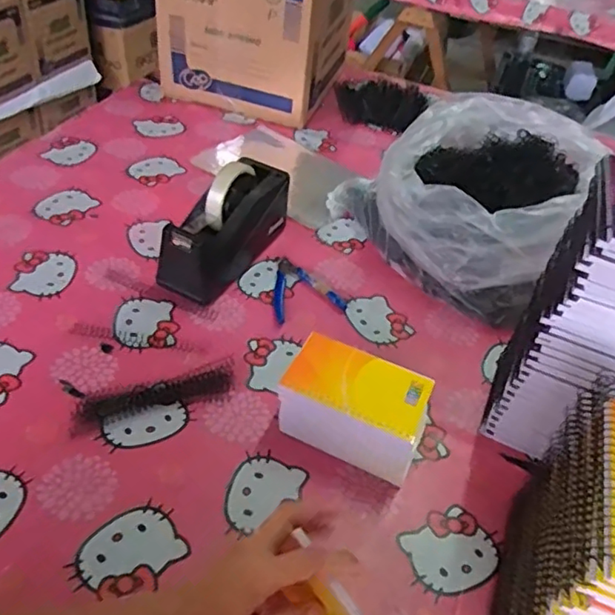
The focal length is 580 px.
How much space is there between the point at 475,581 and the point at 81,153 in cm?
82.8

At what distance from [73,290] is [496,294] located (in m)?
0.52

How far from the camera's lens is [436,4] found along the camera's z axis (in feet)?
7.00

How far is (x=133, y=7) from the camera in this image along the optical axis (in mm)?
2465

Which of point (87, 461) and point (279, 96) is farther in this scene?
point (279, 96)

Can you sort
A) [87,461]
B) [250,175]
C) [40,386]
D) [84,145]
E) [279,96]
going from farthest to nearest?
[279,96] > [84,145] > [250,175] > [40,386] > [87,461]

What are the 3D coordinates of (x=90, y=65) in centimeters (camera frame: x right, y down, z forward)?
(-92.5, -102.9, 247.8)

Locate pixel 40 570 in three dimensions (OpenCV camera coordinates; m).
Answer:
(-0.218, 0.214, 0.476)

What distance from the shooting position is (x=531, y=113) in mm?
891

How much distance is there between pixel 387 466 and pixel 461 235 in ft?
1.00

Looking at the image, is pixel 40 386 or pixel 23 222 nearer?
pixel 40 386

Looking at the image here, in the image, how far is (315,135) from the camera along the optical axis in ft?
3.50

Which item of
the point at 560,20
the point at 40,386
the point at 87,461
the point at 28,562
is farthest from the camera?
the point at 560,20

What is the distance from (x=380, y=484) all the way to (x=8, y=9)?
218.4cm

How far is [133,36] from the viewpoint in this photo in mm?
2559

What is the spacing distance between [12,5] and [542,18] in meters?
1.83

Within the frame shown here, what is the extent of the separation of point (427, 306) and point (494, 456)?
8.74 inches

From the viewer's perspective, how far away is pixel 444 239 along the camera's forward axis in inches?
28.07

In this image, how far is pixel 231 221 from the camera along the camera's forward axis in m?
0.72

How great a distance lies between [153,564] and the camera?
1.604ft

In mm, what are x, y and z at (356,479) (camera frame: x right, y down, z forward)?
(48, 166, 564)

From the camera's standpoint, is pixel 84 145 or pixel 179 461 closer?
pixel 179 461

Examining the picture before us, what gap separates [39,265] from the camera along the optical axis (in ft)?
2.42
